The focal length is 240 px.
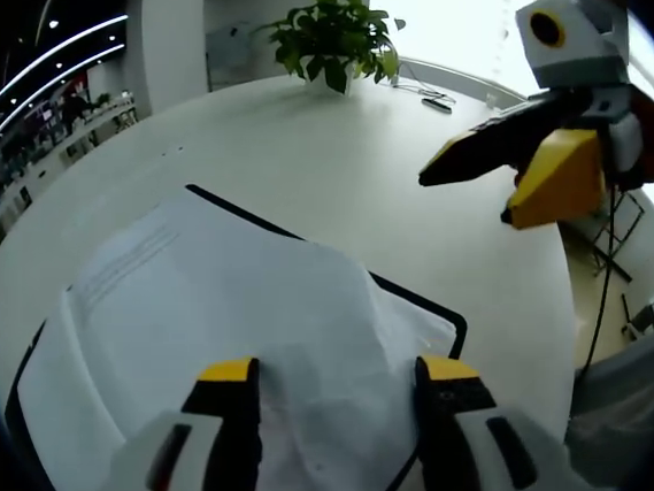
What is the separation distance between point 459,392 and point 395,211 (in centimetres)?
18.3

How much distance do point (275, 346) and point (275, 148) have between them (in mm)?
280

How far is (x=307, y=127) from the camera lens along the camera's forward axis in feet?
1.282

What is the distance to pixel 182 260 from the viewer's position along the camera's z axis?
0.168 metres

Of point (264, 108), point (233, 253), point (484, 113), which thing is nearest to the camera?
point (233, 253)

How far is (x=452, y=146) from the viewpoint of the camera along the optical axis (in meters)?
0.125

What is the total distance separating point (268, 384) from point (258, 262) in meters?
0.086

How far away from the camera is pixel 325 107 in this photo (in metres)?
0.501

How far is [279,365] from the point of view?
0.117m

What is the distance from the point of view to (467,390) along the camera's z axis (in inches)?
2.73

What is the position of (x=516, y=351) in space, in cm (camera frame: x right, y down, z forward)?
(13.9, 7.8, 12.5)

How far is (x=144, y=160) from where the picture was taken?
0.333 metres

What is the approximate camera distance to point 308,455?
8.3 centimetres

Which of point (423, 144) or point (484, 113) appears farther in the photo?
point (484, 113)

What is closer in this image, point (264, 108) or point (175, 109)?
point (264, 108)

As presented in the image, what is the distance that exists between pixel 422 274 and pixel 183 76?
2899 mm

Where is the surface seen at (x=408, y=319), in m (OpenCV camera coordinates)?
(0.049, 0.045, 0.137)

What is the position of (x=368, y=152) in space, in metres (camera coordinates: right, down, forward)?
(0.057, -0.131, 0.320)

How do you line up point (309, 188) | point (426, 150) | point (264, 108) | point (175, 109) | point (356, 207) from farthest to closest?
point (175, 109), point (264, 108), point (426, 150), point (309, 188), point (356, 207)

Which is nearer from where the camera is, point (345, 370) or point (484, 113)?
point (345, 370)

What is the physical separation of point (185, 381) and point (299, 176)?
230 millimetres

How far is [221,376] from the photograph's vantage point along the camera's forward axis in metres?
0.083

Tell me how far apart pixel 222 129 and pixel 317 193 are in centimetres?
30.4
